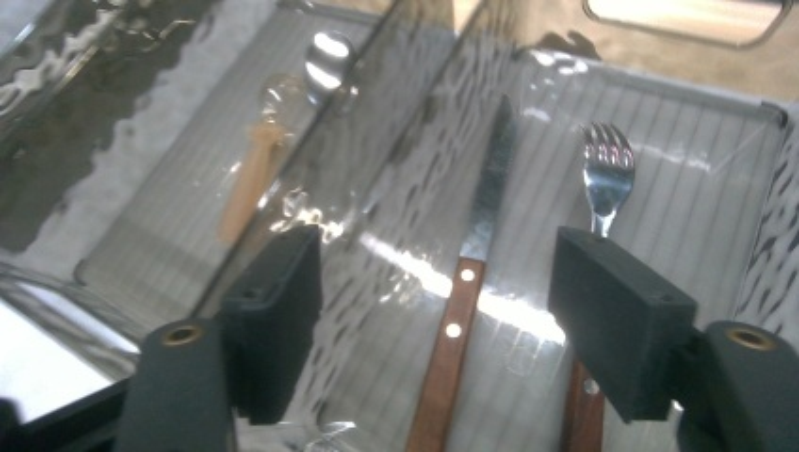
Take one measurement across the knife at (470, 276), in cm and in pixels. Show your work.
Physical size ~ 1.5 cm
Edges: (455, 272), (484, 280)
Apparent size = sqrt((484 - 455)**2 + (280 - 272)**2) = 30 px
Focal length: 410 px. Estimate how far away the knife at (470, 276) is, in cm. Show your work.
Distance from the camera = focal length * physical size / apparent size = 410 * 1.5 / 30 = 20.5 cm
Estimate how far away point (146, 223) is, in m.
0.260
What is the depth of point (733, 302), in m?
0.185
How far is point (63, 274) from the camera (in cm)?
24.7
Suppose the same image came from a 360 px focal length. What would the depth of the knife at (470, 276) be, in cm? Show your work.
Distance from the camera = focal length * physical size / apparent size = 360 * 1.5 / 30 = 18.0 cm
